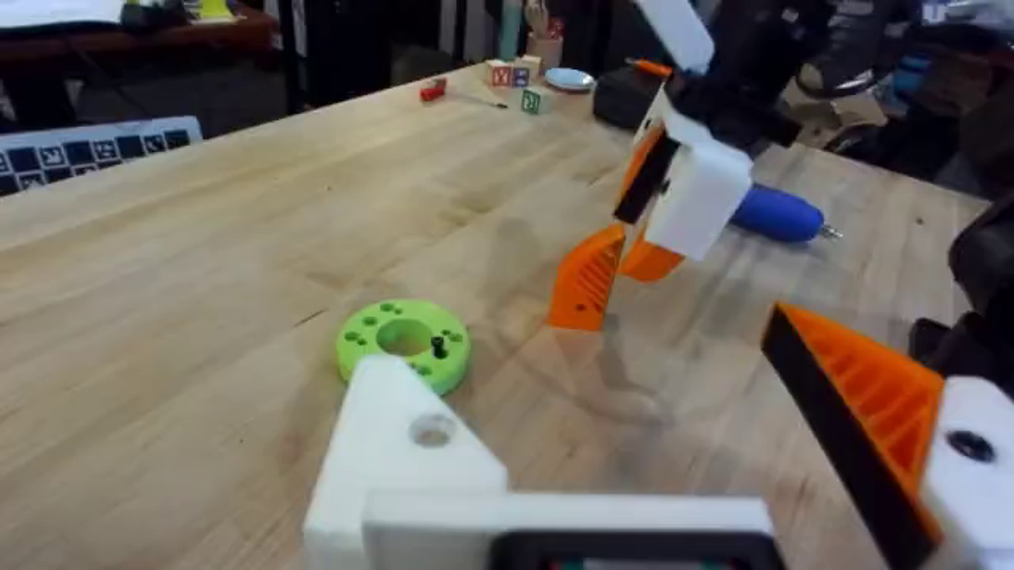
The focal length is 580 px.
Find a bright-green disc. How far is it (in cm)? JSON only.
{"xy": [403, 344], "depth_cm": 40.4}
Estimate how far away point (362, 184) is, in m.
0.597
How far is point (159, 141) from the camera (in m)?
1.388
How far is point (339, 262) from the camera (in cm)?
48.2
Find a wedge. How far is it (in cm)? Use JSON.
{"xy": [590, 277], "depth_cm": 41.9}
